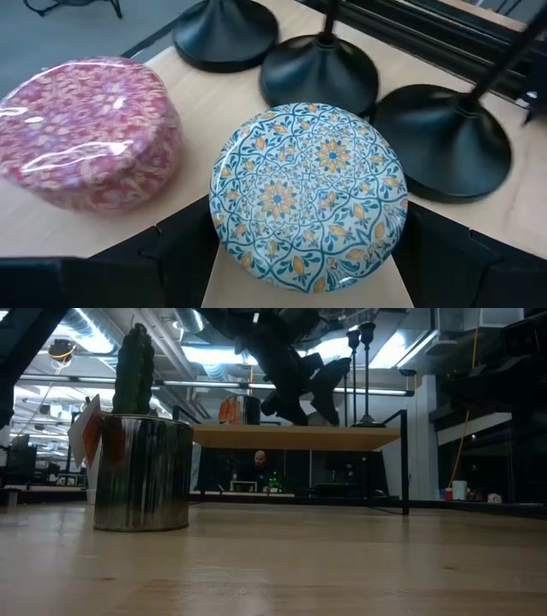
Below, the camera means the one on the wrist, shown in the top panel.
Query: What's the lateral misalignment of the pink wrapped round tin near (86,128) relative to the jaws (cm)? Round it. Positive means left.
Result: 8
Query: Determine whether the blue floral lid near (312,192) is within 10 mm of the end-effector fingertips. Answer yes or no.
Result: no
